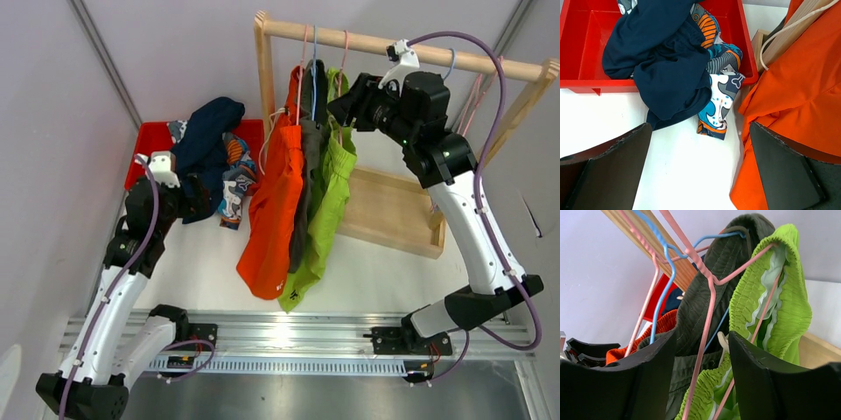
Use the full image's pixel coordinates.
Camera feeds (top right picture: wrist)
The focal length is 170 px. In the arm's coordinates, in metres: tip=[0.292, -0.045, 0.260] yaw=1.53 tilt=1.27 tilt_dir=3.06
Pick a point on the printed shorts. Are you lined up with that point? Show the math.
Printed shorts: at (722, 98)
Spot straight below the gripper: (686, 153)
Offset right in the image ≈ 0.069 m
Offset up in the image ≈ 0.102 m
Image right, in the arm's axes = (cos(yaw), sin(yaw)) = (cos(1.53), sin(1.53)) = (0.041, 0.999)
Image up, in the arm's axes = (-sin(yaw), cos(yaw)) = (-0.999, 0.041)
Move = offset right × image right + offset up × image up = 0.069 × (0.041, 0.999) + 0.102 × (-0.999, 0.041) = (-0.099, 0.073) m
Target = tip + move = (0.292, -0.045) + (-0.099, 0.073) = (0.193, 0.028) m
Distance to move = √((-0.099)² + 0.073²) = 0.123 m
Lined up (within 0.02 m)? 0.123 ≥ 0.02, so no
